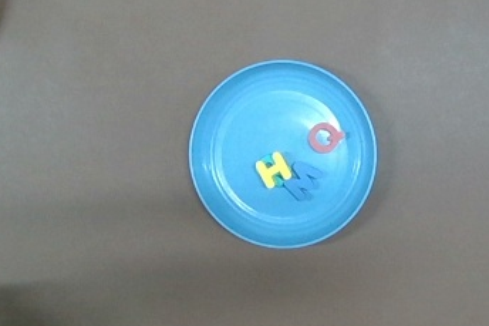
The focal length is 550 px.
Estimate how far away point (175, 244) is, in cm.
61.6
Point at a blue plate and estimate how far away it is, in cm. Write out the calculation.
Pixel: (285, 147)
Opposite edges: (189, 153), (375, 153)
Size in the image = 375 - 189 = 186 px
True size ≈ 19.7 cm
Distance from the camera = focal length × true size / size in the image = 550 × 19.7 / 186 = 58.3 cm
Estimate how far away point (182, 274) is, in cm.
61.8
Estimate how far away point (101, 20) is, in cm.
60.6
